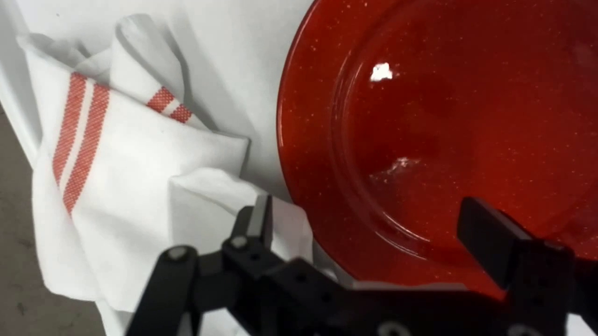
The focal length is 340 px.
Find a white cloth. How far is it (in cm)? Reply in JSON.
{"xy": [140, 190], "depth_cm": 22.6}
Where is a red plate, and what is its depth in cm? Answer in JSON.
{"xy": [439, 94], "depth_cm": 21.9}
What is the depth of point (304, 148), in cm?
22.5
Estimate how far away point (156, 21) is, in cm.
24.2
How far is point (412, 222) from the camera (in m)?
0.24
